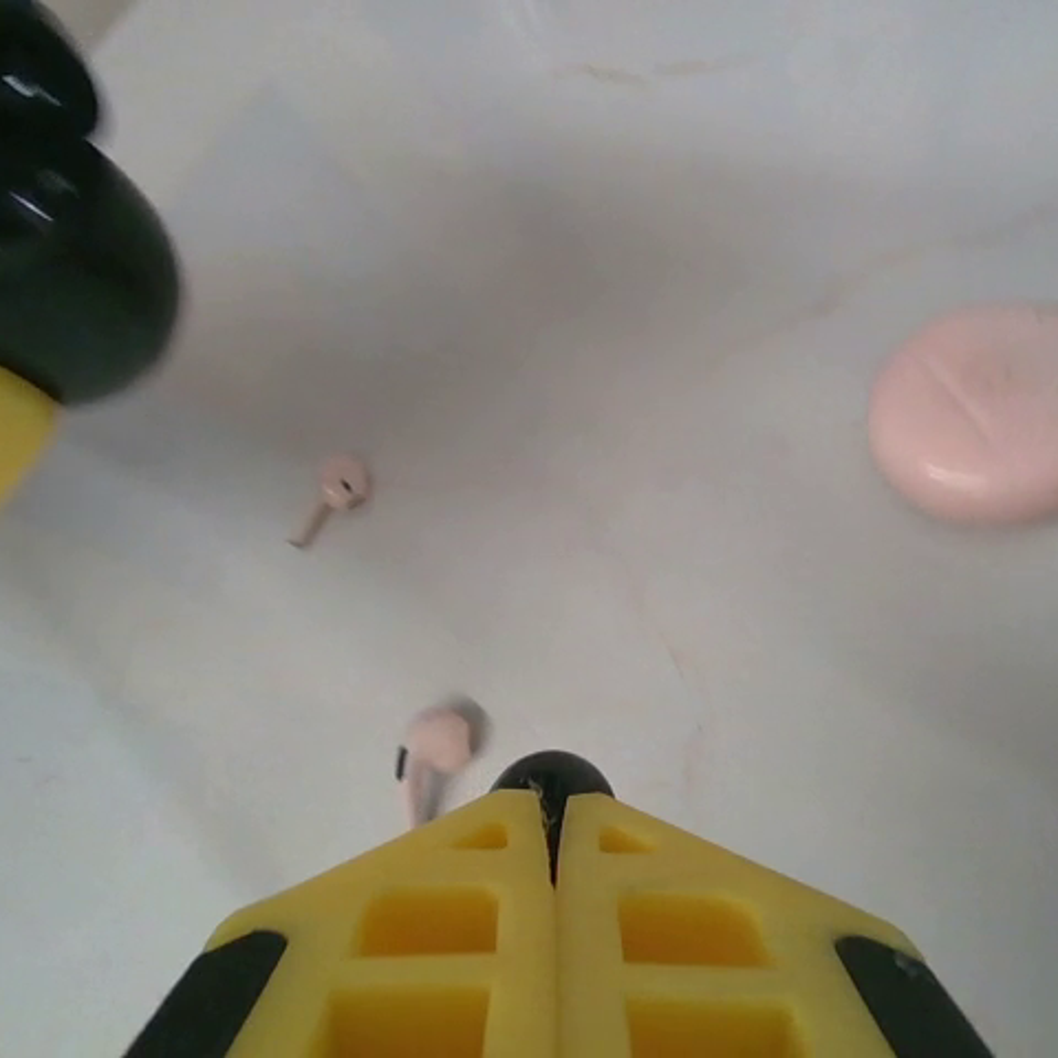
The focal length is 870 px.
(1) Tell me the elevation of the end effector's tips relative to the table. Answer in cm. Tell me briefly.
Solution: The fingertips are 9 cm off the table.
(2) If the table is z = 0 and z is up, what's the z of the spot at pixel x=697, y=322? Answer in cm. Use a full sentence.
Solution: Relative to the table, the height of the spot at pixel x=697, y=322 is 0 cm.
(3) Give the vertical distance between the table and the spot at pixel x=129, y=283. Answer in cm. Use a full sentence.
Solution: Relative to the table, the height of the spot at pixel x=129, y=283 is 13 cm.
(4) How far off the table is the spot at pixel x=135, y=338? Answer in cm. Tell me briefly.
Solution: The spot at pixel x=135, y=338 is 13 cm above the table.
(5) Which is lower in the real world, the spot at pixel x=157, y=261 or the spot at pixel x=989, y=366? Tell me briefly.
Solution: The one that's lower is the spot at pixel x=989, y=366.
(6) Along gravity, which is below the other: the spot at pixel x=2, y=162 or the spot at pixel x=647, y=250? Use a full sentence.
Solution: Of the spot at pixel x=2, y=162 and the spot at pixel x=647, y=250, the spot at pixel x=647, y=250 is lower.
